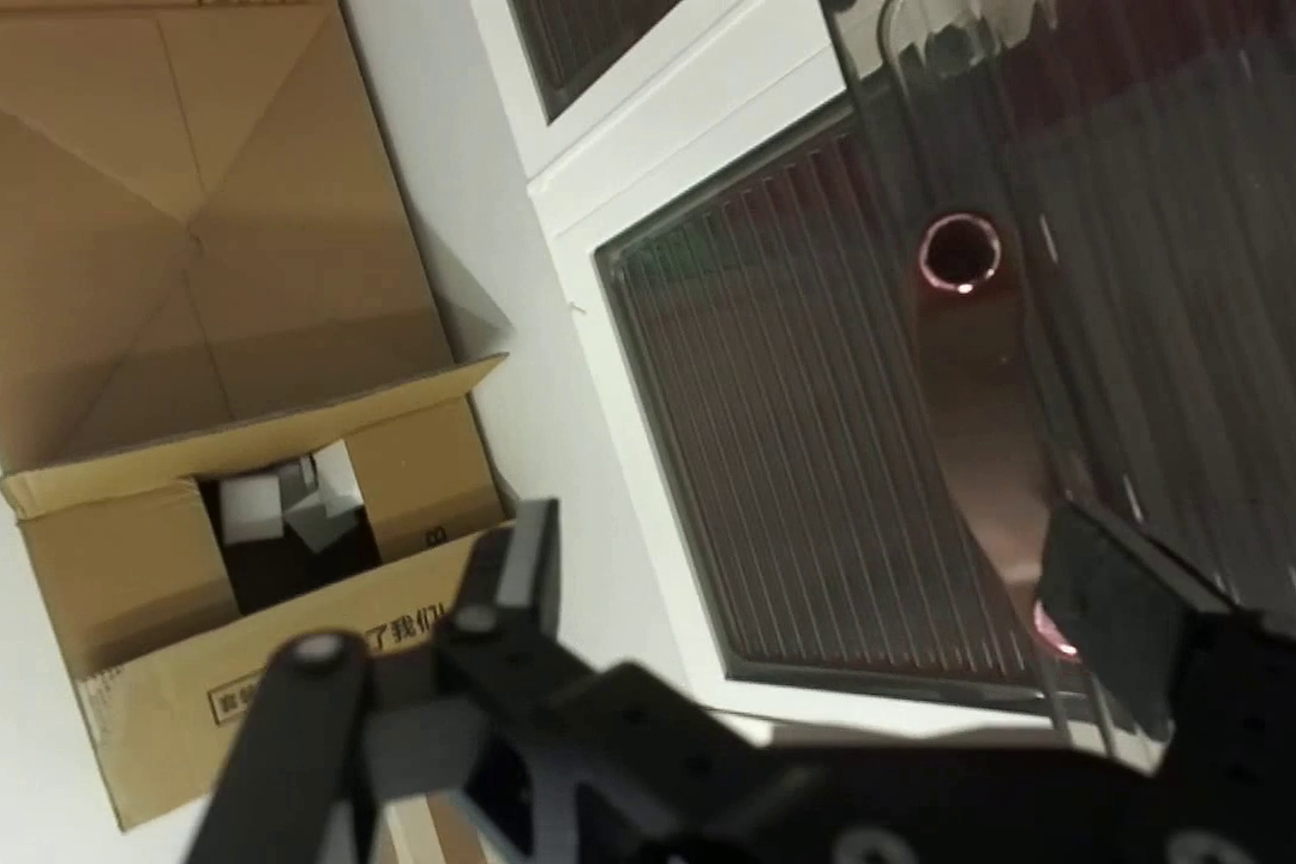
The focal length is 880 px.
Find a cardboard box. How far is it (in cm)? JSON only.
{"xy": [165, 652], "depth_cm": 100.4}
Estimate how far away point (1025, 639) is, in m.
0.291
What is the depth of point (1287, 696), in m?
0.096
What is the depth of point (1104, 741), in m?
0.276
